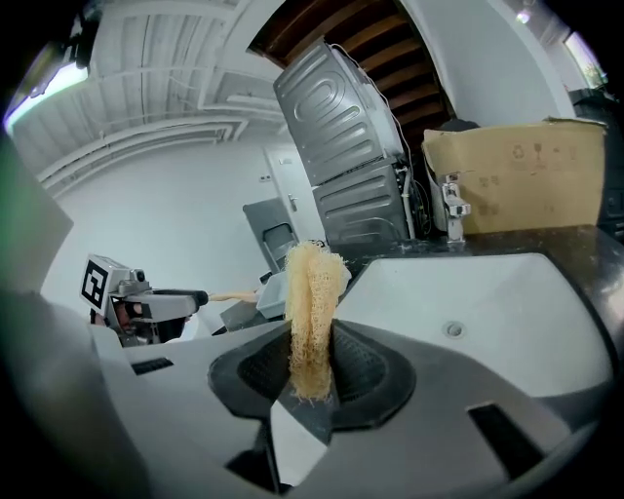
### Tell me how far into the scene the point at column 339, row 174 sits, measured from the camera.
2.4 feet

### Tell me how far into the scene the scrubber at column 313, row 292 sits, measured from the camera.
0.3 feet

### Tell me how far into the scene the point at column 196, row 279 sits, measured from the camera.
5.0 feet

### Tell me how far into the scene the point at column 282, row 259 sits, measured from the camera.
7.1 feet

